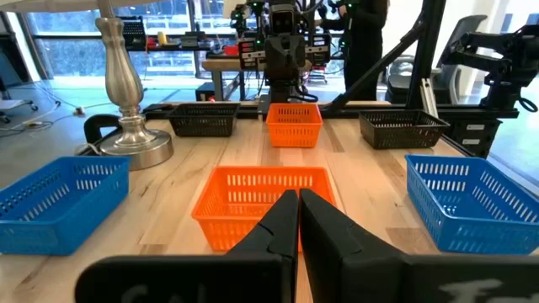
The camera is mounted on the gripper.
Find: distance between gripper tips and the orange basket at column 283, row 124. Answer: About 44.9 cm.
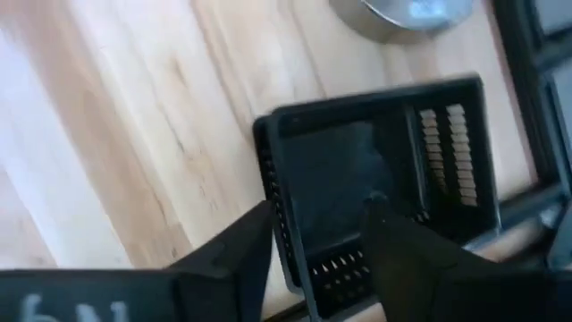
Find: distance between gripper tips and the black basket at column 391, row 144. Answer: About 15.0 cm.
